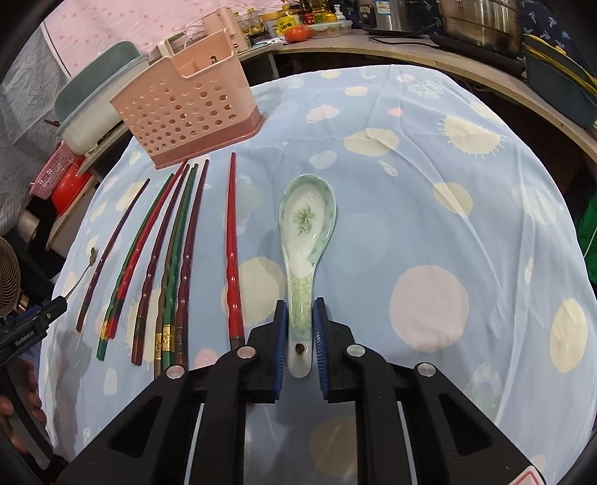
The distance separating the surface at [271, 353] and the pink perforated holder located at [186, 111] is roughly 27.8 centimeters.
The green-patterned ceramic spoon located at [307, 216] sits 15.3 centimeters from the camera.
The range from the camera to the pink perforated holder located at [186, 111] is 21.7 centimeters.
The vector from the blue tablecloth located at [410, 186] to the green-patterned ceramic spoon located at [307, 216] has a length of 7.8 centimeters.
